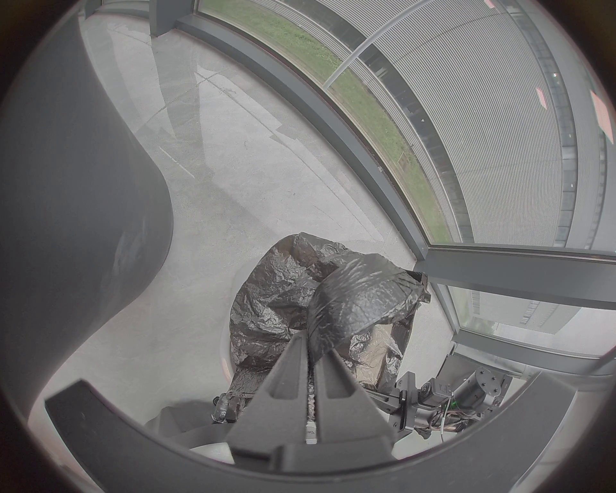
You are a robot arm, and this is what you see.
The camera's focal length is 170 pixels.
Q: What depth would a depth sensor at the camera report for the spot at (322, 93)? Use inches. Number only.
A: 15.0
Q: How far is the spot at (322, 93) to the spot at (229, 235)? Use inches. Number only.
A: 18.7
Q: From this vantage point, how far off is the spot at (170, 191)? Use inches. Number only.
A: 11.2
